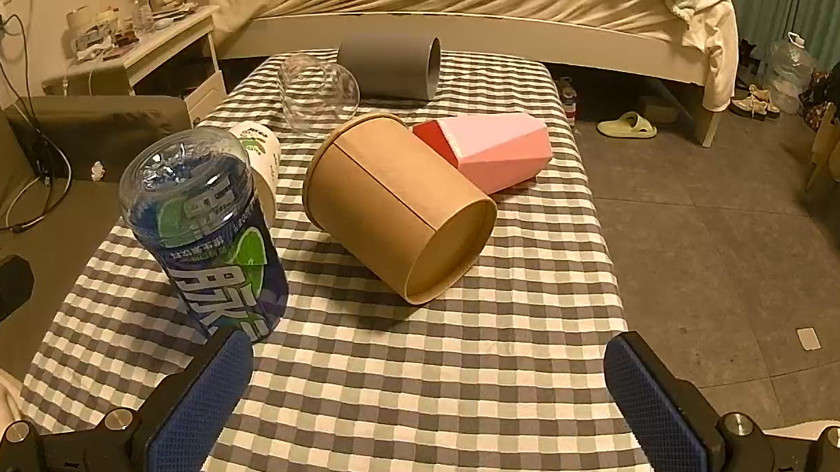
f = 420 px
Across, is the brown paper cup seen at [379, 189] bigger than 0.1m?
Nope.
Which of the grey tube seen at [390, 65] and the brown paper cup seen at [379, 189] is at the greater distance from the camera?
grey tube
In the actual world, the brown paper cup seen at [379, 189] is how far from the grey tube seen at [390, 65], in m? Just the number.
0.237
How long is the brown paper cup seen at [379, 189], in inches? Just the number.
4.6
